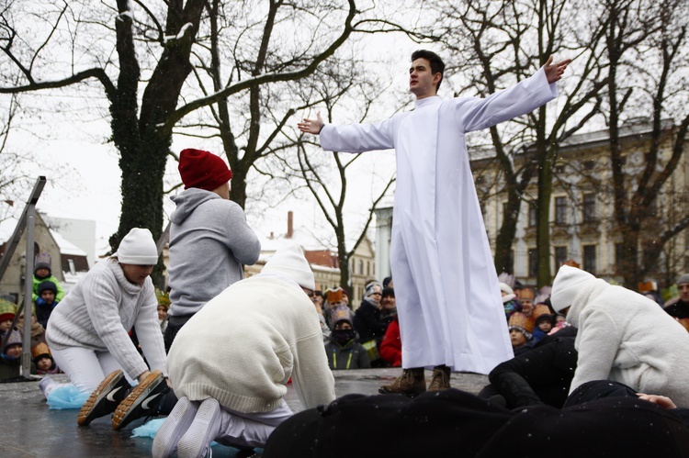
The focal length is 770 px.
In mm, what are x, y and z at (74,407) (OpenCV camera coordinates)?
(-1792, 1191, 5102)

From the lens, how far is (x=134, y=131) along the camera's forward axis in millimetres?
15578

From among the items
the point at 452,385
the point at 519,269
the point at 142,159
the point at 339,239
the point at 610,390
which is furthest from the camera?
the point at 519,269

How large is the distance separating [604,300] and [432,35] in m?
12.9

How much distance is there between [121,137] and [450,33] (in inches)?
275

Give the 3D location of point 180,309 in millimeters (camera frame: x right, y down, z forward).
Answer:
(-924, 455, 4324)

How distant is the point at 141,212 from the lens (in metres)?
15.1

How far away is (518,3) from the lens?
1741 cm

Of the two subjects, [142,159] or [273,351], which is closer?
[273,351]

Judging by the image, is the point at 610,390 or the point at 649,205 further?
the point at 649,205

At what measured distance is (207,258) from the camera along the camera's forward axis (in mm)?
4336

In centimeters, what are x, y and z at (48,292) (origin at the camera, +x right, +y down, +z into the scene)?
(-380, 81, 984)

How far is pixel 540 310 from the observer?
9438 mm

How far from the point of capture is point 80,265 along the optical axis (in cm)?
5631

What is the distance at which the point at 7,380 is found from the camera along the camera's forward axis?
7.25 meters

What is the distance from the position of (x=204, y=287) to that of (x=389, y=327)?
481 cm

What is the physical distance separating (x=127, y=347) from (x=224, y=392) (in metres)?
1.80

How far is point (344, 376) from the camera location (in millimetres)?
6824

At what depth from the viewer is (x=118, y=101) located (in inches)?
604

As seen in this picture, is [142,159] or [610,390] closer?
[610,390]

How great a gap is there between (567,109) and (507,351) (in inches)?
564

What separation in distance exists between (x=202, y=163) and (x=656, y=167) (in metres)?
17.2

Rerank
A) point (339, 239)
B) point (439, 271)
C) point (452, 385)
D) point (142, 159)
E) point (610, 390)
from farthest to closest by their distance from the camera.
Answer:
1. point (339, 239)
2. point (142, 159)
3. point (452, 385)
4. point (439, 271)
5. point (610, 390)
